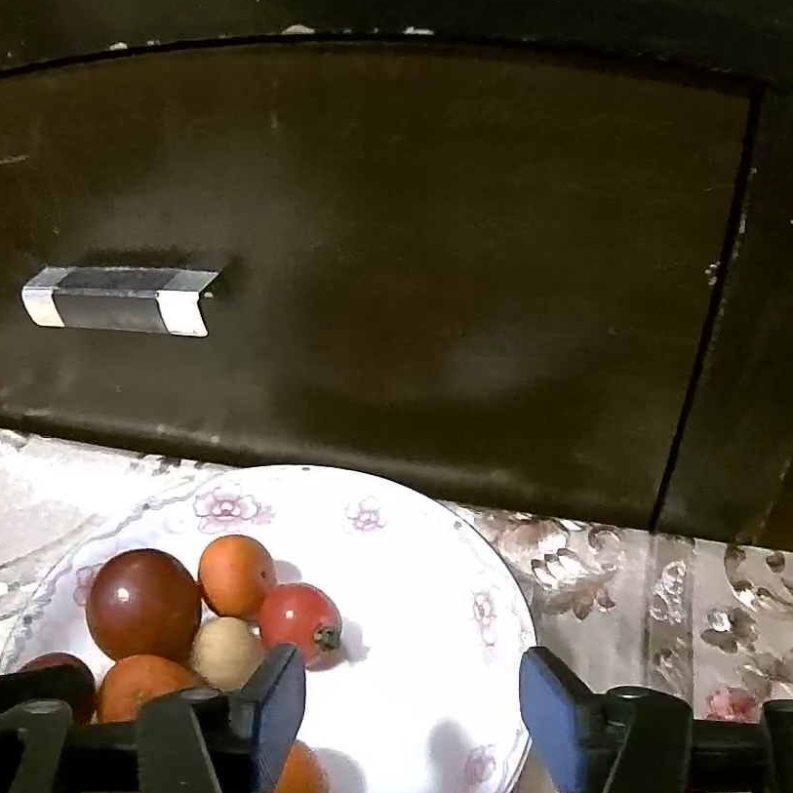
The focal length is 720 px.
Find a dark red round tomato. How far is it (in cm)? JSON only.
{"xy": [300, 615], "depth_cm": 23.3}
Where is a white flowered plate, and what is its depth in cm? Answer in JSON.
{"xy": [414, 726], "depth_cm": 22.4}
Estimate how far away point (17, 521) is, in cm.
30.2
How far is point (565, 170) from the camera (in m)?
0.20
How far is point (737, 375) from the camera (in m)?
0.23
